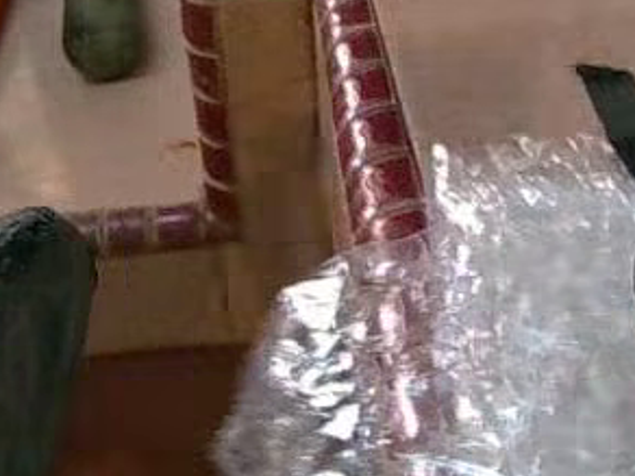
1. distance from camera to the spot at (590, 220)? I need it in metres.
0.149 m.
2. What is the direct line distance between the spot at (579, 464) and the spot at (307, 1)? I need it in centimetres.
20.8 cm.
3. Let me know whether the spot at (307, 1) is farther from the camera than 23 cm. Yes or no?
Yes.
